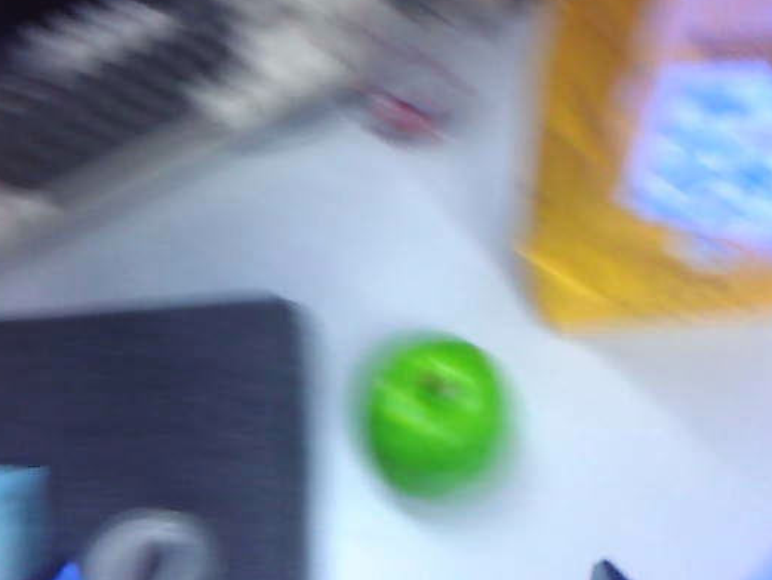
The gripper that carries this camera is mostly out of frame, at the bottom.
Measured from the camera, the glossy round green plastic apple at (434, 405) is thirty centimetres away.
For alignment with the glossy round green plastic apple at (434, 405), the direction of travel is right.
